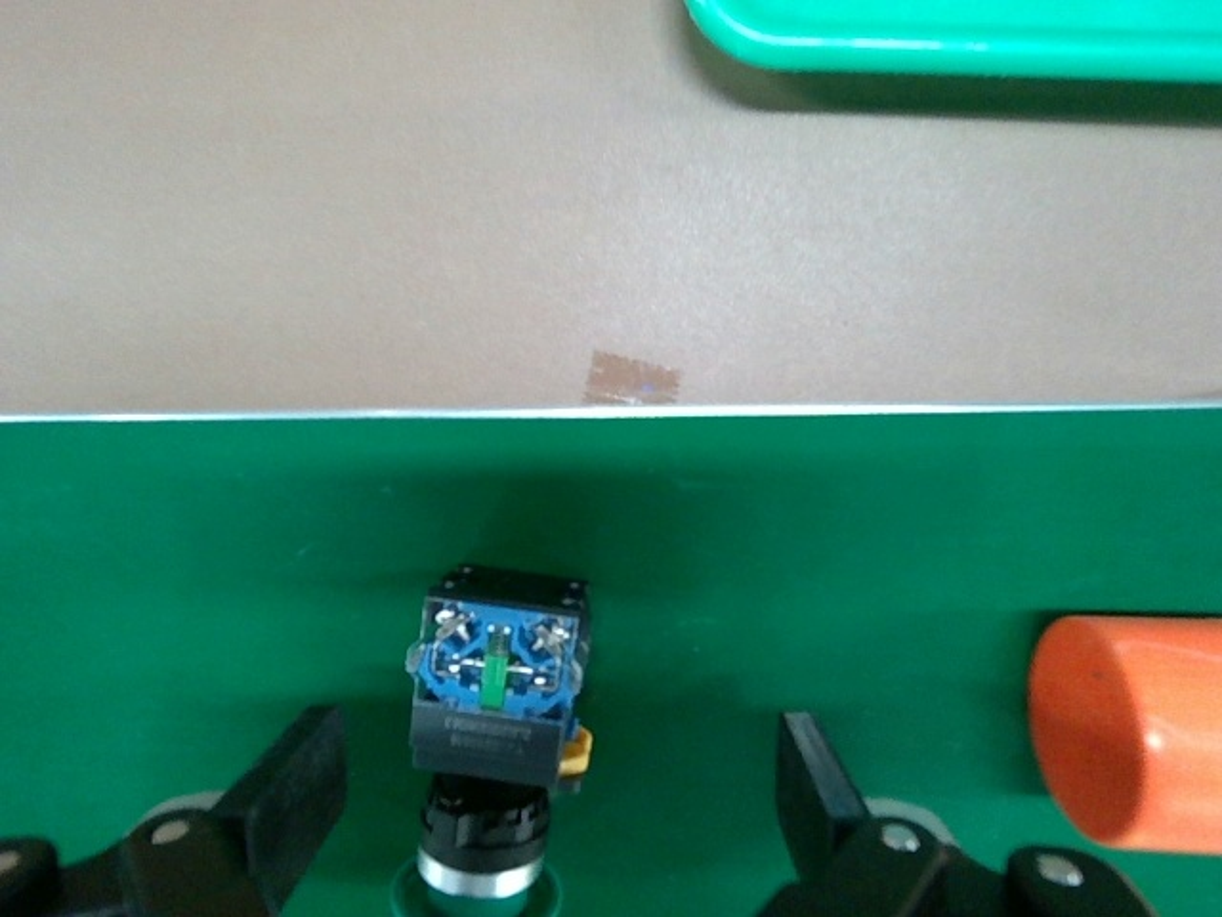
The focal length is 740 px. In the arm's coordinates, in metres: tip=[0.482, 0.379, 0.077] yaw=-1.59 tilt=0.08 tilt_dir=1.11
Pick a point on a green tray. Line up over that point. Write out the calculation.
Green tray: pixel (1083, 39)
Going straight down, the gripper lands at: (567, 730)
Offset right in the image ≈ 0.139 m
Offset up in the image ≈ 0.170 m
Image right, in the arm's axes = (cos(yaw), sin(yaw)) = (cos(-1.59), sin(-1.59)) = (-0.019, -1.000)
Image up, in the arm's axes = (-sin(yaw), cos(yaw)) = (1.000, -0.019)
Move = offset right × image right + offset up × image up = 0.139 × (-0.019, -1.000) + 0.170 × (1.000, -0.019) = (0.167, -0.142) m
New position = tip + move = (0.482, 0.379) + (0.167, -0.142) = (0.649, 0.237) m
Length of the move = √(0.167² + (-0.142)²) = 0.219 m
Lined up to begin with (within 0.02 m)? 0.219 ≥ 0.02, so no
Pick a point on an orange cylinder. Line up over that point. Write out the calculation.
Orange cylinder: pixel (1127, 688)
Going straight down, the gripper lands at: (567, 730)
Offset right in the image ≈ 0.116 m
Offset up in the image ≈ 0.012 m
Image right, in the arm's axes = (cos(yaw), sin(yaw)) = (cos(-1.59), sin(-1.59)) = (-0.019, -1.000)
Image up, in the arm's axes = (-sin(yaw), cos(yaw)) = (1.000, -0.019)
Move = offset right × image right + offset up × image up = 0.116 × (-0.019, -1.000) + 0.012 × (1.000, -0.019) = (0.010, -0.116) m
New position = tip + move = (0.482, 0.379) + (0.010, -0.116) = (0.492, 0.263) m
Length of the move = √(0.010² + (-0.116)²) = 0.116 m
Lined up to begin with (within 0.02 m)? 0.116 ≥ 0.02, so no
